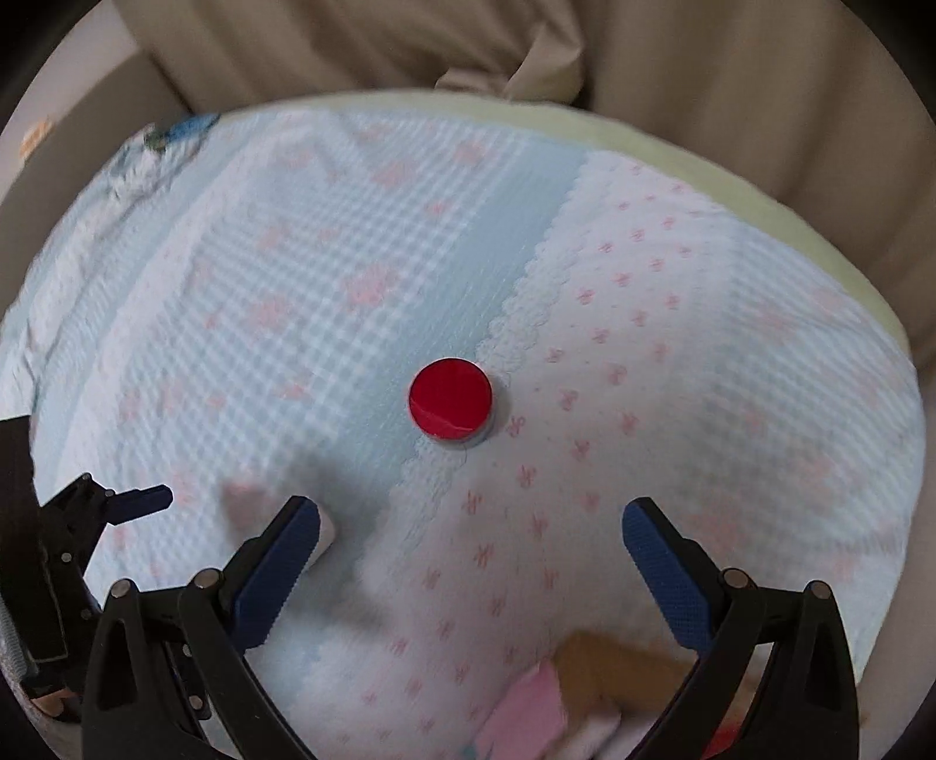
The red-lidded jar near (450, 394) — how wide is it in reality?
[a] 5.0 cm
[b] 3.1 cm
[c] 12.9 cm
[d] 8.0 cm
[a] 5.0 cm
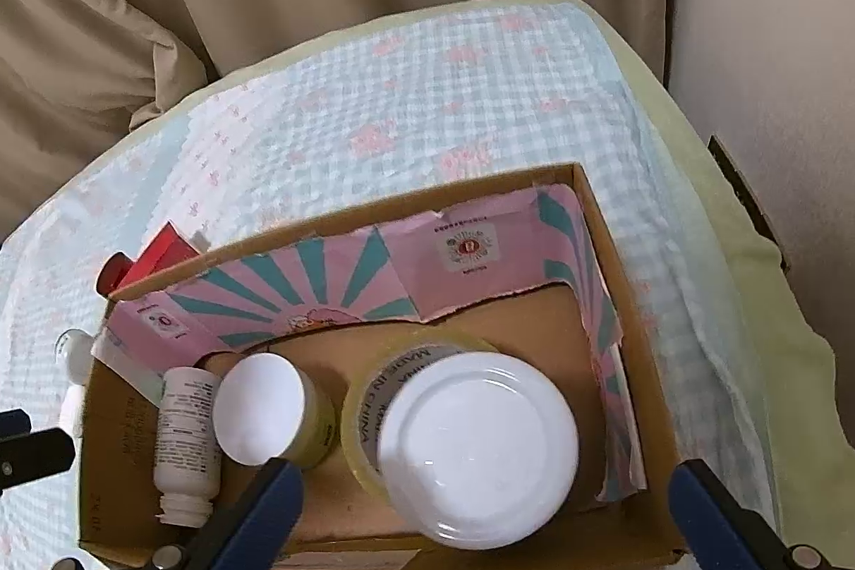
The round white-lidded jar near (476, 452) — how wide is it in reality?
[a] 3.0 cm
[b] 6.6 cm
[b] 6.6 cm
